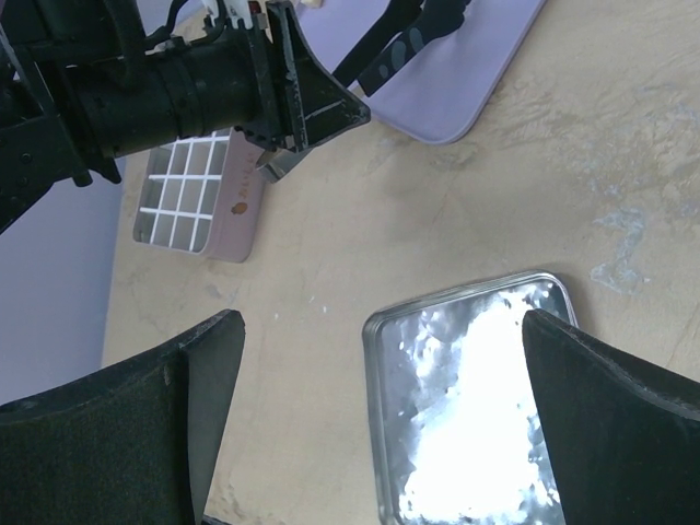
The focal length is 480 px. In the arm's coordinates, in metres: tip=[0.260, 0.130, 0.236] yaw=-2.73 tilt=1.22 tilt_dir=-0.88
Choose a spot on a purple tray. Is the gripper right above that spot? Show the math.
Purple tray: at (431, 98)
Spot straight below the gripper: (586, 352)
Error right in the image ≈ -0.110 m
Error up in the image ≈ 0.232 m
Image right, in the arm's axes = (cos(yaw), sin(yaw)) = (cos(-2.73), sin(-2.73)) = (-0.916, -0.400)
Image up, in the arm's axes = (-sin(yaw), cos(yaw)) = (0.400, -0.916)
Move = error right * image right + error up * image up = -0.110 * (-0.916, -0.400) + 0.232 * (0.400, -0.916) = (0.194, -0.169) m
Goal = tip + move = (0.260, 0.130) + (0.194, -0.169) = (0.454, -0.039) m
Length of the move = sqrt(0.194^2 + (-0.169)^2) = 0.257 m
Lined up (within 0.02 m)? 0.257 >= 0.02, so no
